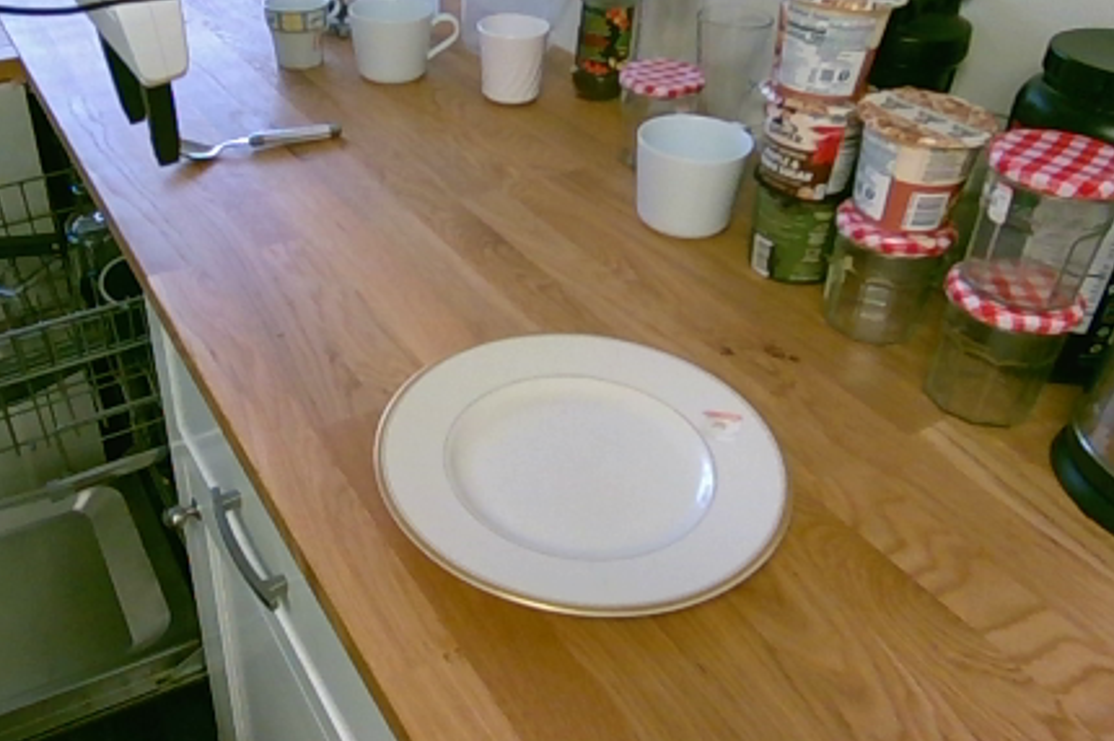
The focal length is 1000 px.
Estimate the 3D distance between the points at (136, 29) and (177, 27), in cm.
3.0
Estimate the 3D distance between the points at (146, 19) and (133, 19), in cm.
0.9
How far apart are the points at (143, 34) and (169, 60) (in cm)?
2.7
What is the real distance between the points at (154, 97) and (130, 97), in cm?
10.9
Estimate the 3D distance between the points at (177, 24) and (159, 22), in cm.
1.3
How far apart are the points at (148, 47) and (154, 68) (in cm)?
1.6
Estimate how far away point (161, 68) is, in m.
0.73
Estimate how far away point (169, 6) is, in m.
0.71
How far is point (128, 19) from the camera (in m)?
0.70
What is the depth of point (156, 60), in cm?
72.5
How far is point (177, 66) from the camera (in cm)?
73.5
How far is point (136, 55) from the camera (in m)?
0.72
